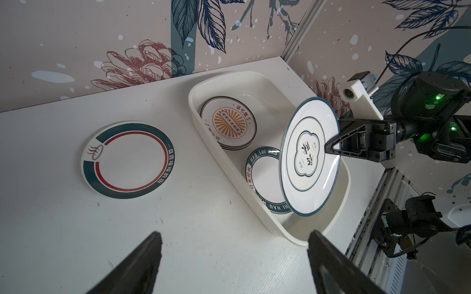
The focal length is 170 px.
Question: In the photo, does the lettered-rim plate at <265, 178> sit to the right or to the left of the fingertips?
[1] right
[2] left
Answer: 1

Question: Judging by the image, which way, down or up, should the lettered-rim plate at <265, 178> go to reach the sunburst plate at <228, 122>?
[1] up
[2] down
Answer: 1

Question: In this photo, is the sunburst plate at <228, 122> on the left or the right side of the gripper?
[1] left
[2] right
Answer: 1

